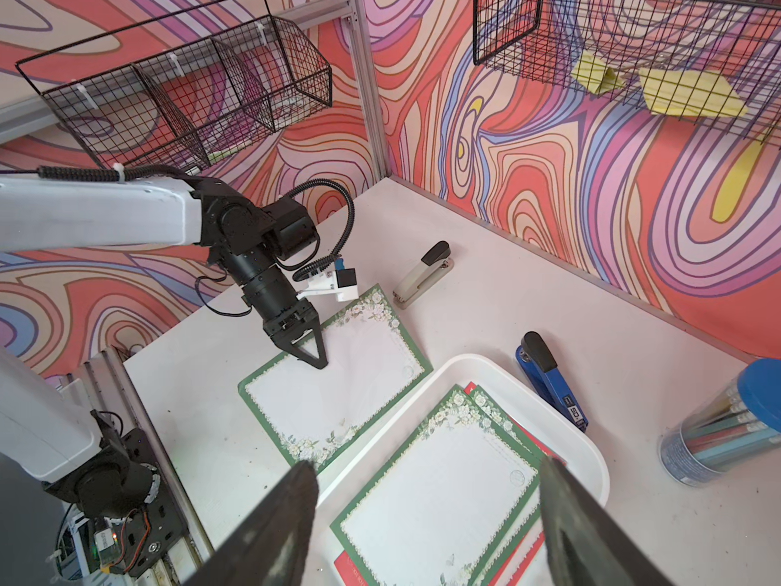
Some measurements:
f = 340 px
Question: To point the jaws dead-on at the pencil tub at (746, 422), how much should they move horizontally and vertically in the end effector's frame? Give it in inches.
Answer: It's 12.2 in right and 6.8 in down in the gripper's frame.

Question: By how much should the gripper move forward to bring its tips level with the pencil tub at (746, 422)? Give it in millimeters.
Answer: About 179 mm along the axis.

